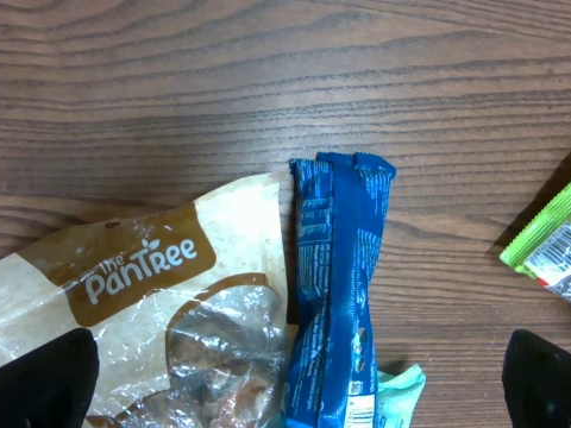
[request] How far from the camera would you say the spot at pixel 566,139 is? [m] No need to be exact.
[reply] 0.26 m
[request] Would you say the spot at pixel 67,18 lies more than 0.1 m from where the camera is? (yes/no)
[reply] yes
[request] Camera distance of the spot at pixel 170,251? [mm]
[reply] 188 mm
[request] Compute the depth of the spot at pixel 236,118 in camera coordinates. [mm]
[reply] 225 mm
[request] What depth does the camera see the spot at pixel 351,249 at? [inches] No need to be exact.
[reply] 8 in
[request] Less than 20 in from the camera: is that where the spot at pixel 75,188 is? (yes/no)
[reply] yes
